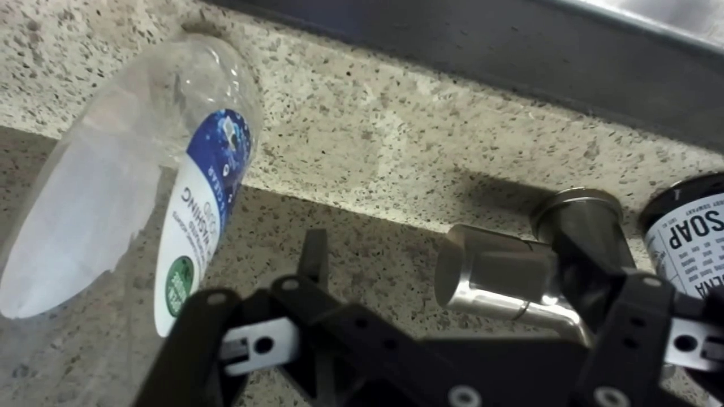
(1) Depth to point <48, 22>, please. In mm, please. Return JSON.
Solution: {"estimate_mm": 217}
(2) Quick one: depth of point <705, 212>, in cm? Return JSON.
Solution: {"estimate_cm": 22.9}
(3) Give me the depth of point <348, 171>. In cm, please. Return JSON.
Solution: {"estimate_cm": 27.4}
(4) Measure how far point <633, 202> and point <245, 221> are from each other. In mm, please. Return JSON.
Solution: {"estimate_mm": 253}
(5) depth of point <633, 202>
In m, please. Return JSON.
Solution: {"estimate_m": 0.268}
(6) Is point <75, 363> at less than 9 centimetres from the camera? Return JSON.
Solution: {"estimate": false}
